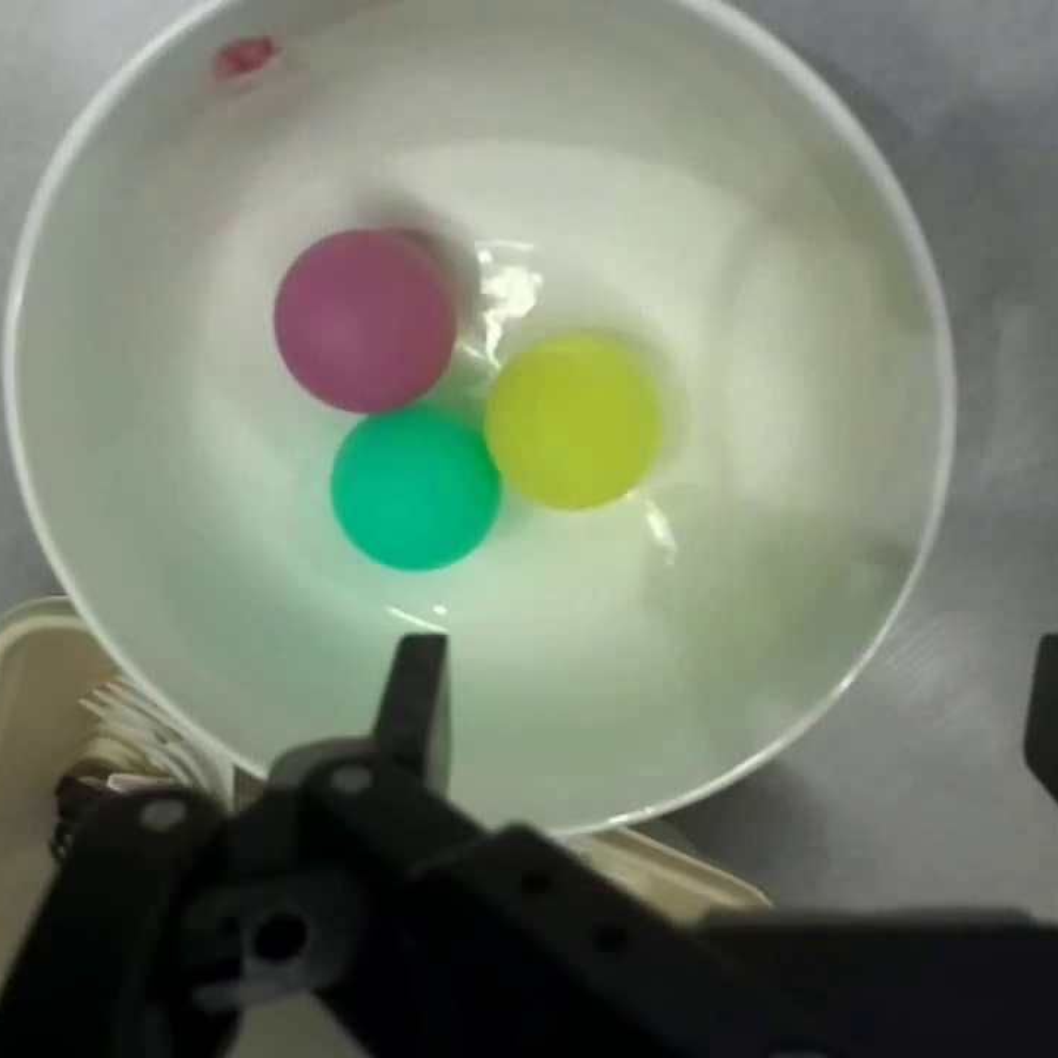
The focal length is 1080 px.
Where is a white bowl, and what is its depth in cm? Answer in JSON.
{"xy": [200, 484], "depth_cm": 25.2}
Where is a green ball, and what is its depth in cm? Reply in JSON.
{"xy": [415, 490], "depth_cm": 23.9}
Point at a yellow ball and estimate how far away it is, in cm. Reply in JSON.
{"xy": [572, 420], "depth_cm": 23.8}
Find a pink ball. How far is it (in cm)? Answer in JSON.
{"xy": [365, 321], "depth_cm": 22.6}
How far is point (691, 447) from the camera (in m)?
0.259
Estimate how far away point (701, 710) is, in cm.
24.0
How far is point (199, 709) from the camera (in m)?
0.235
